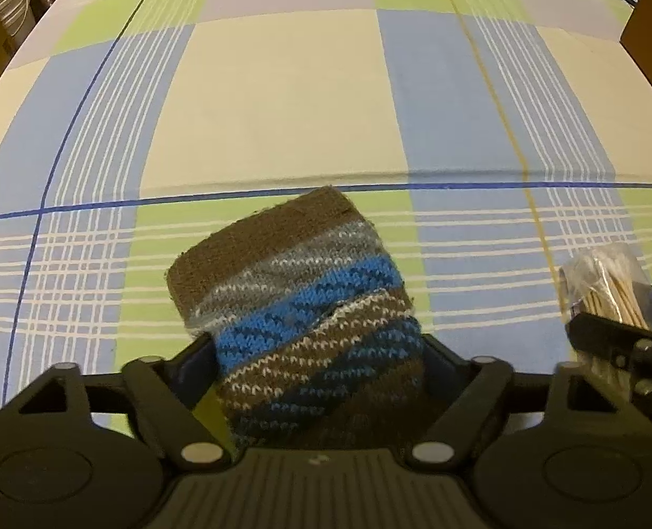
Seen from the camera, which is farther off, point (411, 67) or the folded knitted sock at (297, 290)?
point (411, 67)
Seen from the camera, which is farther off, point (213, 96) or point (571, 230)?
point (213, 96)
Is point (553, 120) more distant from the camera than 0.1 m?
Yes
Give an estimate of the distance between the folded knitted sock at (297, 290) and point (411, 67). (Unit: m) Number only.
0.18
Find the distance between point (257, 129) and the camera. (Unit: m) Number only.
0.21
Report the depth value at point (612, 188). (Unit: m) Number only.
0.20
